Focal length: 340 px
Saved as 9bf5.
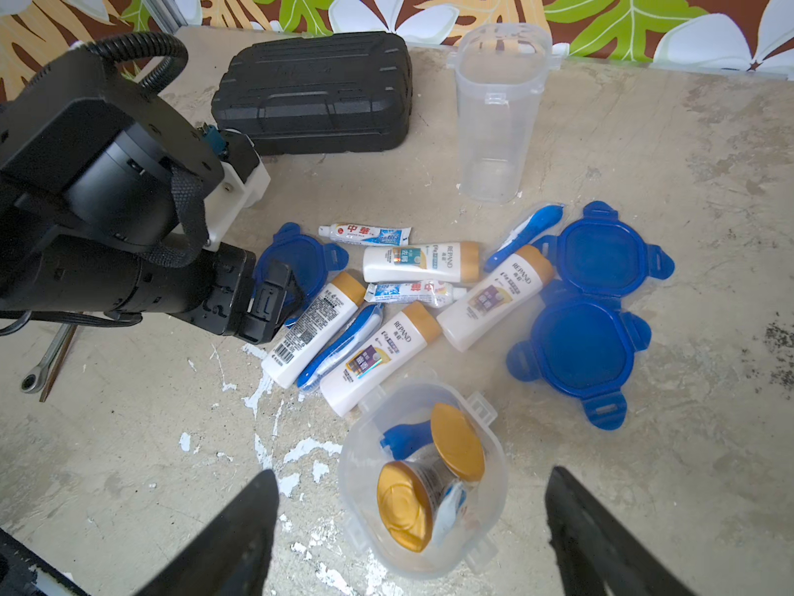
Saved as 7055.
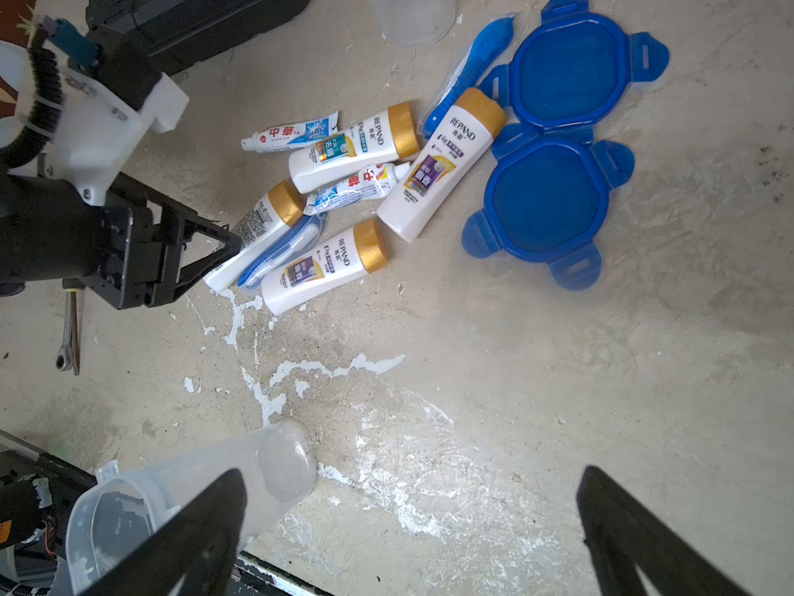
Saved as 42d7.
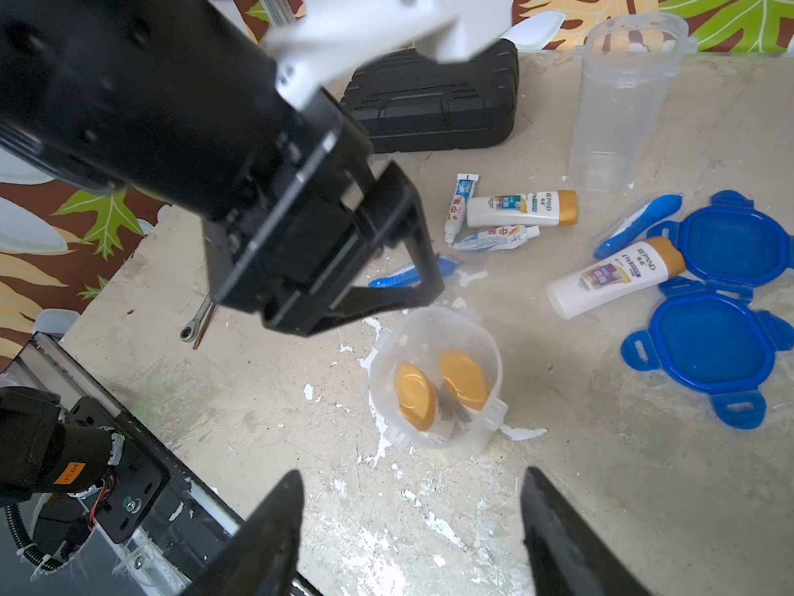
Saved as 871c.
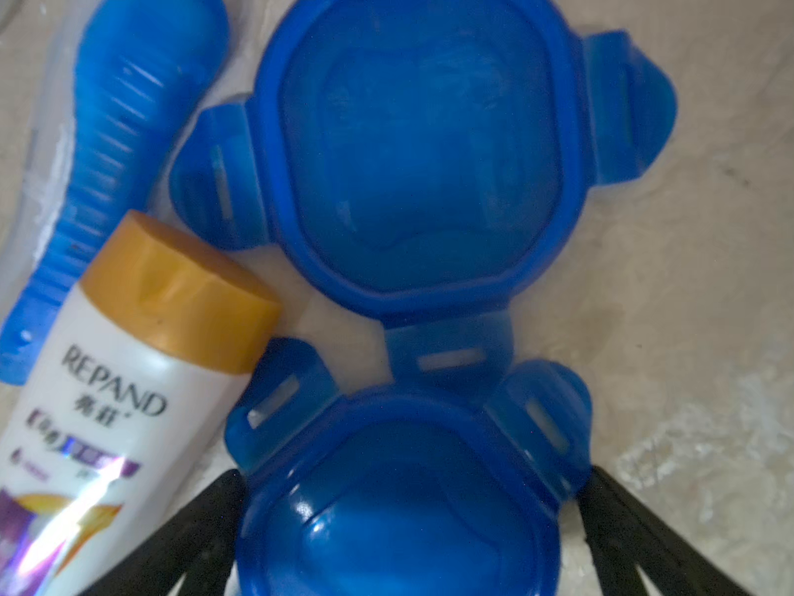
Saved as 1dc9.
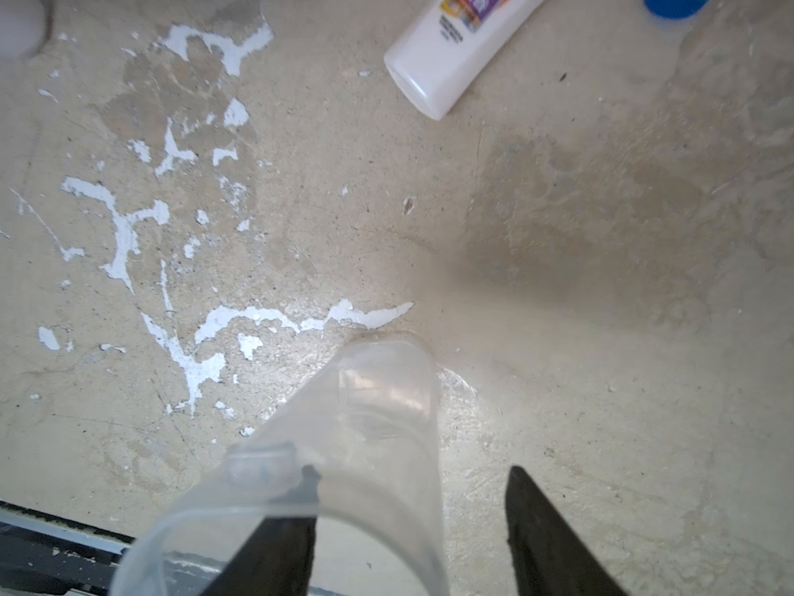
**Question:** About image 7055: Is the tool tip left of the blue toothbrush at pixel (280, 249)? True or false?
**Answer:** false

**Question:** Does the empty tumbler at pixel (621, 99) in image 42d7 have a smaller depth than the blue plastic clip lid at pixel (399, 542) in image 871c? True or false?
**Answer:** false

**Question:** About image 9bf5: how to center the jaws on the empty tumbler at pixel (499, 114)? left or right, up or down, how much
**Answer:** 7.2cm to the right and 9.0cm up

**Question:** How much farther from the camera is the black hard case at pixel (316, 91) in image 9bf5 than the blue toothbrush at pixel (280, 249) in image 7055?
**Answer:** 8.6cm

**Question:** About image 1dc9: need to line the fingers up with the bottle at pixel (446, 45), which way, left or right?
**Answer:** right

